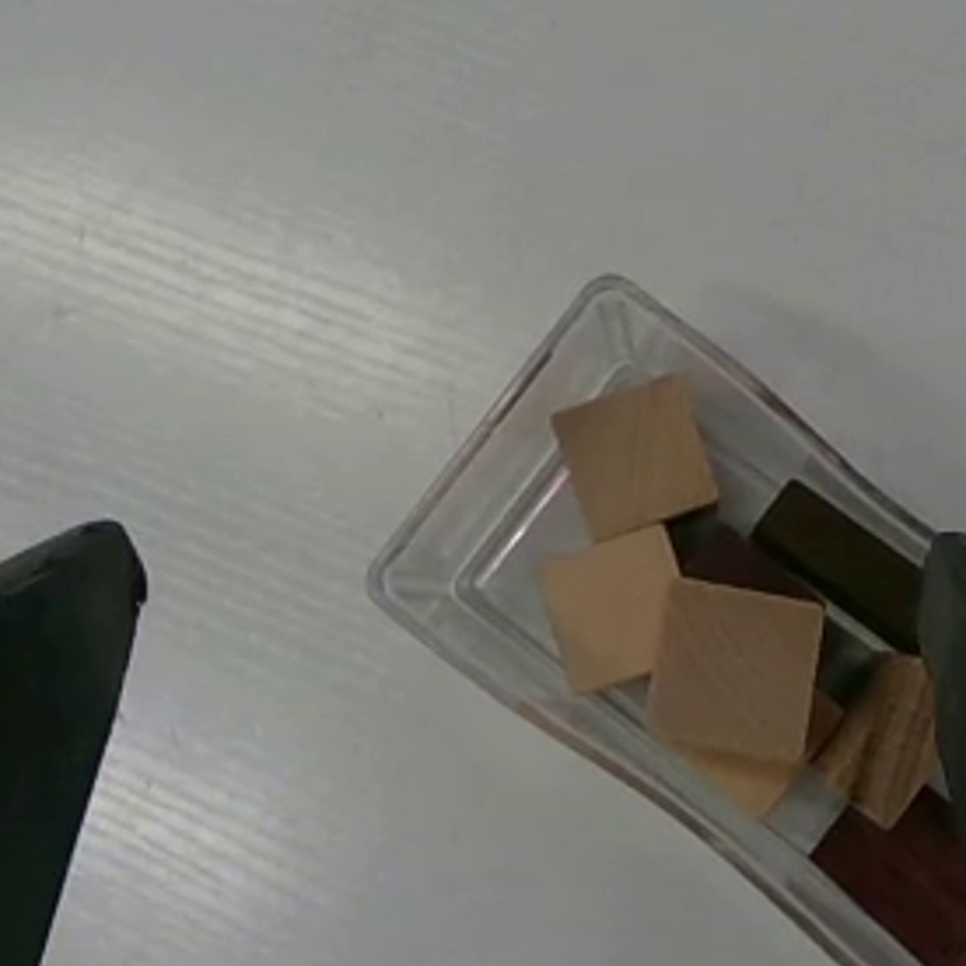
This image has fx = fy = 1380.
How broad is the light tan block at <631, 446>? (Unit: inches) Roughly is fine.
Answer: 1 inch.
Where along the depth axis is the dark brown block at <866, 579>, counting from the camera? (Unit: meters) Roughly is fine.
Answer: 0.29 meters.
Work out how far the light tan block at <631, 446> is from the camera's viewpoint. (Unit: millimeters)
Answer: 302 millimeters.
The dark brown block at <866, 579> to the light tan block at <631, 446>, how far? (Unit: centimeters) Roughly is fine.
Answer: 6 centimeters.
